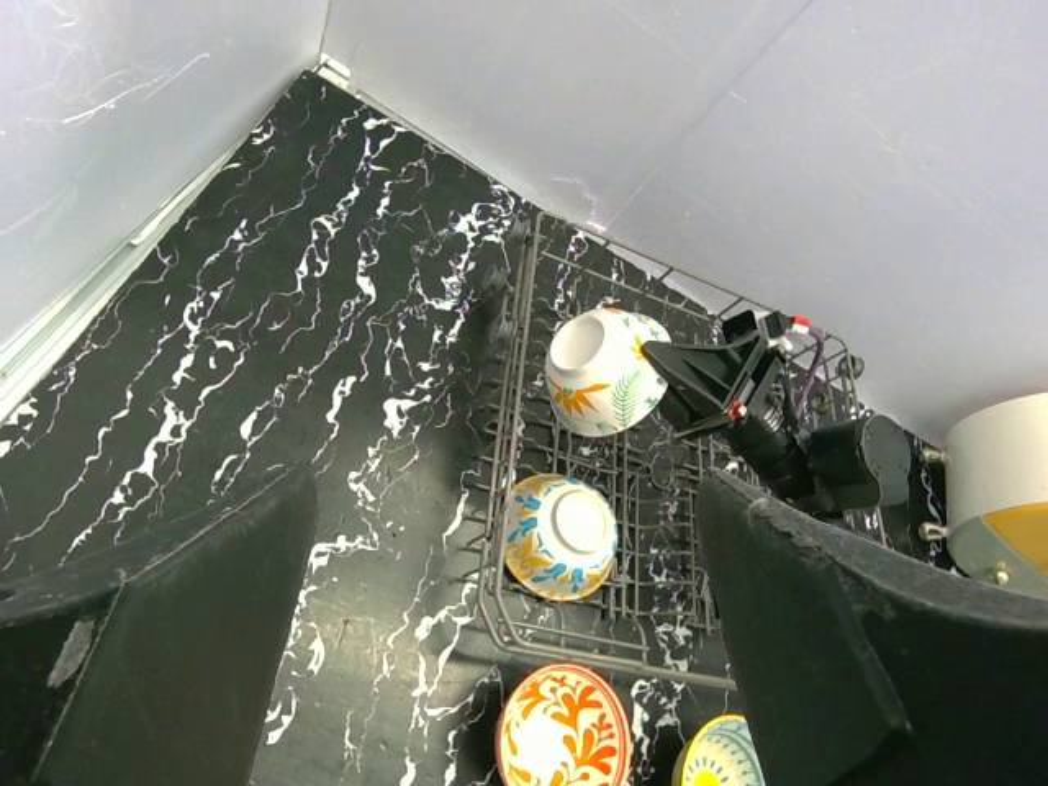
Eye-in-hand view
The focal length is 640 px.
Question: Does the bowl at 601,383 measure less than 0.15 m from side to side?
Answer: yep

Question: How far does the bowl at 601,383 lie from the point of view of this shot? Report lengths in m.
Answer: 0.520 m

